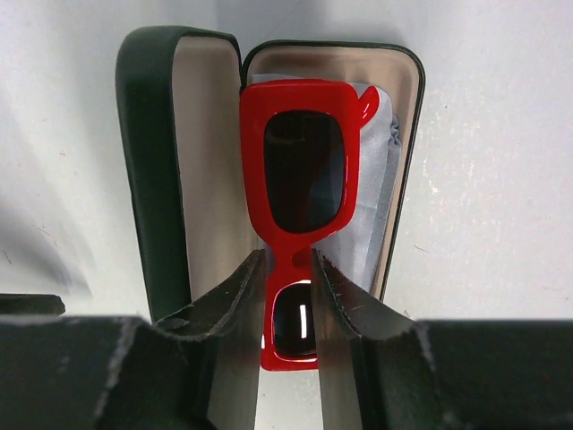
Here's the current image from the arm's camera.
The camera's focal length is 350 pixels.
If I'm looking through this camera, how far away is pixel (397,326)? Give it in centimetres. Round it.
Approx. 7 centimetres

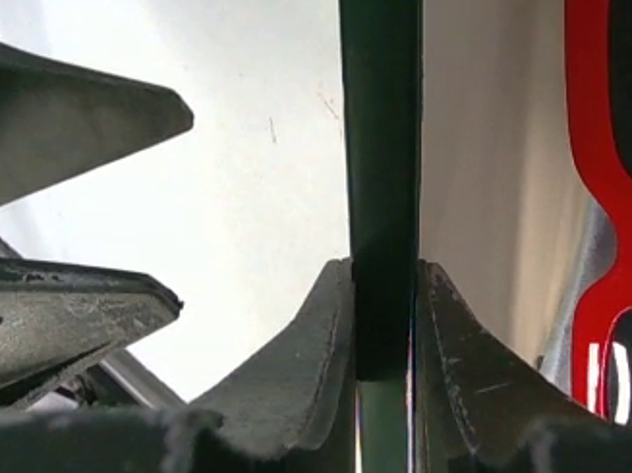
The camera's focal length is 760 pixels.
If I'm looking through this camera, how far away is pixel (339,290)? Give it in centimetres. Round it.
Approx. 12 centimetres

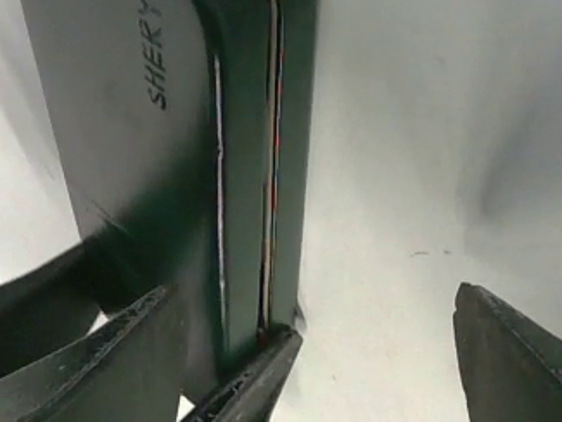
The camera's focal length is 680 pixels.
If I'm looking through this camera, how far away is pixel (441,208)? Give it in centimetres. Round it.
Approx. 16 centimetres

